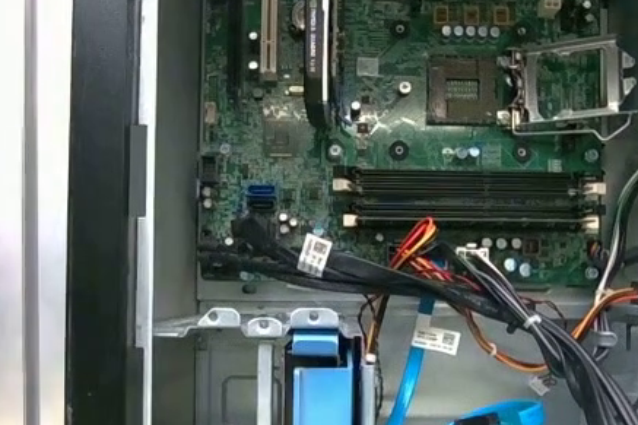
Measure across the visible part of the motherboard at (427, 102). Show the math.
Physical span ≈ 24.2 cm
Edge pixels: (202, 102), (603, 102)
Apparent span = 603 - 202 = 401 px
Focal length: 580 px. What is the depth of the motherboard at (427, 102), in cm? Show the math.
Distance from the camera = focal length · physical span / apparent span = 580 · 24.2 / 401 = 35.0 cm
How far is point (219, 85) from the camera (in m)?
0.353
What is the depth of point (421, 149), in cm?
35.5
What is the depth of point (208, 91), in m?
0.352
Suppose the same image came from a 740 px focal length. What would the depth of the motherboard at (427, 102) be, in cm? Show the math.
Distance from the camera = focal length · physical span / apparent span = 740 · 24.2 / 401 = 44.7 cm
